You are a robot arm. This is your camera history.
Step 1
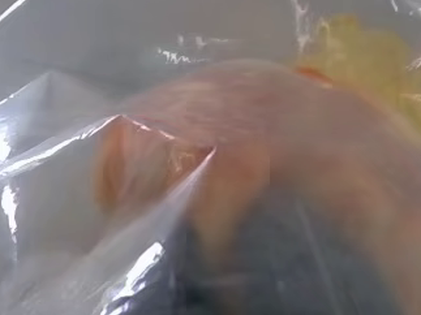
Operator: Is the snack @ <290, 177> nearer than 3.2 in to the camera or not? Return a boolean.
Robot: False
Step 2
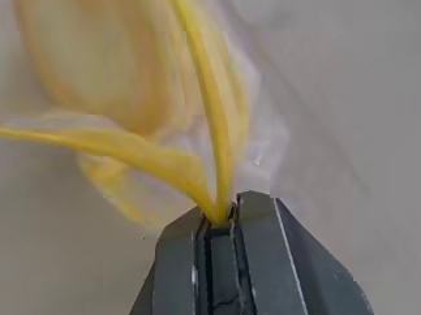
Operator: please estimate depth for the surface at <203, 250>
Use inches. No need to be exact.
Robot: Approximately 3 in.
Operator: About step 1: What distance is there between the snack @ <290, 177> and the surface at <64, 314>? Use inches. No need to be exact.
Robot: Approximately 3 in.
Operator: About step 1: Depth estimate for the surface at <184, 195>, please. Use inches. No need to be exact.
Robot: Approximately 6 in.
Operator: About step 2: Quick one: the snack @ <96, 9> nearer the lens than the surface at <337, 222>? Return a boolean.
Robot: True
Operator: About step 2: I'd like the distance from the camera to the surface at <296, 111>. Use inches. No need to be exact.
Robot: Approximately 11 in.
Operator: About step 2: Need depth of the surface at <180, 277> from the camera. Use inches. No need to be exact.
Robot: Approximately 3 in.
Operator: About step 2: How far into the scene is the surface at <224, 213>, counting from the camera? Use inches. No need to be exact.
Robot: Approximately 3 in.
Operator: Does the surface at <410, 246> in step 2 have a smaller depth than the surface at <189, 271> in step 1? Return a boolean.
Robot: False
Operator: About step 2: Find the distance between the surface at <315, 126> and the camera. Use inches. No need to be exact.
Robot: Approximately 11 in.
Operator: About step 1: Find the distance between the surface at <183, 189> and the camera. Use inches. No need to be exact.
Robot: Approximately 6 in.
